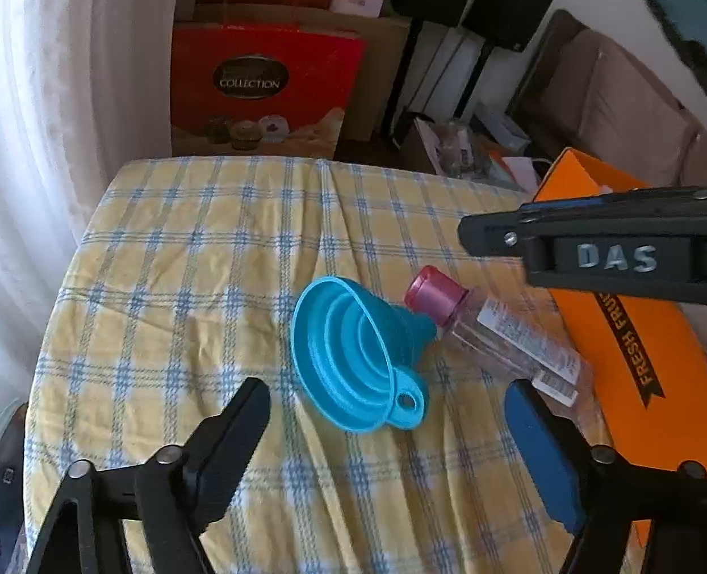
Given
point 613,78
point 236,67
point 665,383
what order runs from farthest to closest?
point 613,78 → point 236,67 → point 665,383

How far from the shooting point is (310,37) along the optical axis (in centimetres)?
40.3

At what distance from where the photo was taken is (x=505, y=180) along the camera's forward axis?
0.641m

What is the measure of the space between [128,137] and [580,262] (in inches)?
16.86

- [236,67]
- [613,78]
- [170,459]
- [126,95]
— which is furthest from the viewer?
[613,78]

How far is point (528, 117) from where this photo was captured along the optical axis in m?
0.846

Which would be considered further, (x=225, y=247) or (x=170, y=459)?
(x=225, y=247)

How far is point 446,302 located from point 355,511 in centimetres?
11.6

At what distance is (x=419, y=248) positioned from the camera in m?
0.245

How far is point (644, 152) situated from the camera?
0.730m

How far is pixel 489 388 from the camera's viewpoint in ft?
0.603

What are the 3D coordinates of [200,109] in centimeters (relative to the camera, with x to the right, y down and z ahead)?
(-24.1, -27.0, 45.5)

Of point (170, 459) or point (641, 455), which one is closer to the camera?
point (170, 459)

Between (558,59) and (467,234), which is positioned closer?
(467,234)

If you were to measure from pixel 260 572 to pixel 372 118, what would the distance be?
698 millimetres

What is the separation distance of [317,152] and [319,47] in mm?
189

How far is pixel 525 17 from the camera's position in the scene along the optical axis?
0.596 meters

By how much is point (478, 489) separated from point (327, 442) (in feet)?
0.256

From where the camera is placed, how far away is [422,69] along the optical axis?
84.6cm

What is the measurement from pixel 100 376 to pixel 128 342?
0.025 meters

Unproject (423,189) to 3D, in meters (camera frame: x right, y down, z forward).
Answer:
(0.060, -0.085, 0.293)

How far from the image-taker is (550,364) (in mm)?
164

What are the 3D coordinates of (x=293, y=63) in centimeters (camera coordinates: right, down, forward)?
(-9.5, -32.4, 43.3)
